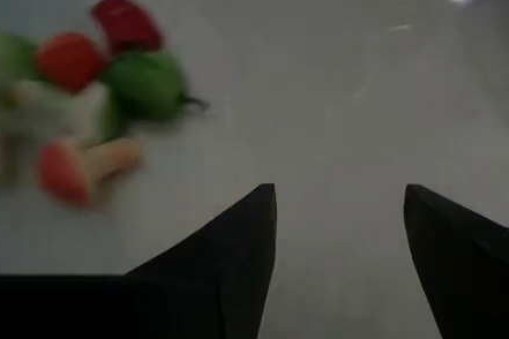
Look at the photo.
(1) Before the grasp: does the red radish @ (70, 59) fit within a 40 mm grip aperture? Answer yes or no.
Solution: Yes
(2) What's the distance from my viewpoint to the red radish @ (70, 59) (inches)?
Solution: 6 in
